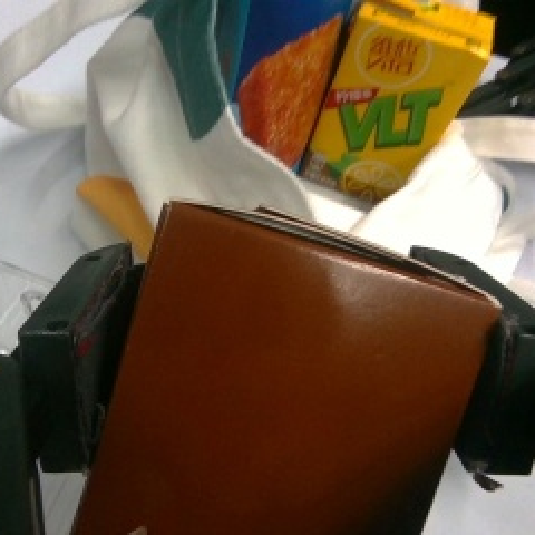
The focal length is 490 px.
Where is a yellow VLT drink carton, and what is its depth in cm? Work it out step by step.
Pixel: (417, 50)
Opposite edges: (336, 74), (453, 117)
Size in pixels = √((453 − 336)² + (117 − 74)²) = 125 px
Physical size ≈ 6.2 cm
Depth = focal length × physical size ÷ size in pixels = 490 × 6.2 ÷ 125 = 24.3 cm
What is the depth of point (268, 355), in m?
0.077
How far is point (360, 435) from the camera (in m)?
0.077
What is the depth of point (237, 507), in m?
0.081
